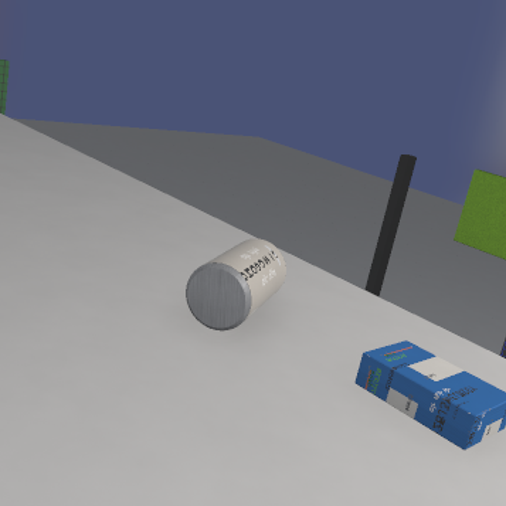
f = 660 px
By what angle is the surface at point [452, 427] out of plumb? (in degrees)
about 0 degrees

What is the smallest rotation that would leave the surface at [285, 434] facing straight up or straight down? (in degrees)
about 0 degrees

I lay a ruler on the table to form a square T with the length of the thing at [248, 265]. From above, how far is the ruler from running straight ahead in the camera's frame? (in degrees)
about 70 degrees

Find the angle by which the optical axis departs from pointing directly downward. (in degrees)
about 73 degrees

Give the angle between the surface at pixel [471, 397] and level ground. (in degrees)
about 0 degrees

